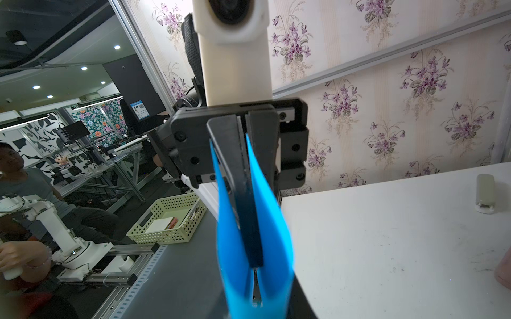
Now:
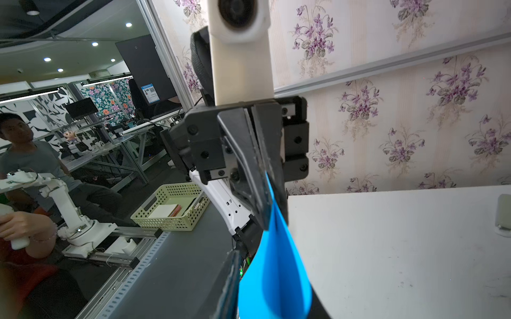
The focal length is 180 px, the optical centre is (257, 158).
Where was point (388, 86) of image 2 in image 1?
[364, 83]
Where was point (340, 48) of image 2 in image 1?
[316, 52]
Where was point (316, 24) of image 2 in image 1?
[292, 31]
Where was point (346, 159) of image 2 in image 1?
[334, 156]
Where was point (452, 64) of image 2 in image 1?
[419, 58]
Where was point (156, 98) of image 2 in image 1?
[146, 114]
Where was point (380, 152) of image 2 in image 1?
[365, 146]
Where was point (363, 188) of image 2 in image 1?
[353, 183]
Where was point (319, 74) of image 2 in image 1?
[299, 78]
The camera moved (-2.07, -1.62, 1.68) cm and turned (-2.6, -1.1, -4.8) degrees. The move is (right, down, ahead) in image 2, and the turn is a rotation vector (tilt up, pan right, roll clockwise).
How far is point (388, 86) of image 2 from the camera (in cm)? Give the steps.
In image 1: (364, 83)
Lens distortion: small
Corrected for the turn = (364, 83) rotated by (2.6, 1.1, 4.8) degrees = (377, 82)
Disparity in x = 377 - 388 = -11 px
Pixels from centre = 377 - 257 = 120 px
Depth = (focal length * move right - pixels from centre * move ahead) / disparity = (180 * (-2.07) - 120 * 1.68) / (-11) = (-372.6 - 201.6) / (-11) = -574.2 / (-11) = 52.2 cm
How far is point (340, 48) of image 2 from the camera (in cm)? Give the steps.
In image 1: (316, 52)
Lens distortion: small, but non-square pixels can throw off triangulation
Estimated depth ≈ 50.3 cm
